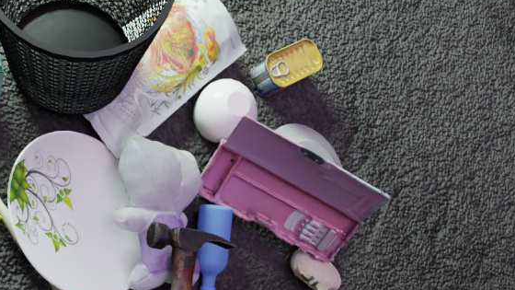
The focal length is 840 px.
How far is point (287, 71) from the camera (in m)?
1.25
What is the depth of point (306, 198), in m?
1.15
